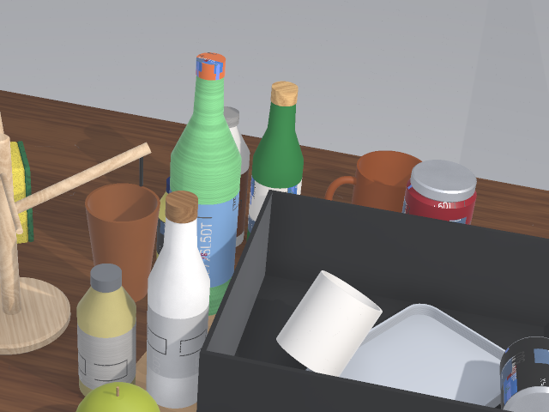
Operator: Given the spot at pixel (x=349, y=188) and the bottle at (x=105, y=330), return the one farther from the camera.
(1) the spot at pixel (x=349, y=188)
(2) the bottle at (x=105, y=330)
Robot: 1
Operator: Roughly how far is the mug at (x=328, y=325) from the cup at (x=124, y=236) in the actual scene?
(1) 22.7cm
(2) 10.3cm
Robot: 1
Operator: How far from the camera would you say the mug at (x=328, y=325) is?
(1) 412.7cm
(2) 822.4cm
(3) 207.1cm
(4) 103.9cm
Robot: 4
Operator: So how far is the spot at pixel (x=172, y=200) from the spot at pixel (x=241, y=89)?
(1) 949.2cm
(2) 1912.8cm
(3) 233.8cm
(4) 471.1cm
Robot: 3
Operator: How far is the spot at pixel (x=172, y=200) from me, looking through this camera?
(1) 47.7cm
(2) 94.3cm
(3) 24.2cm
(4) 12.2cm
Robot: 2
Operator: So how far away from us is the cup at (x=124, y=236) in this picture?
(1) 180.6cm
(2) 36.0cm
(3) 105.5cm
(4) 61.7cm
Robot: 3
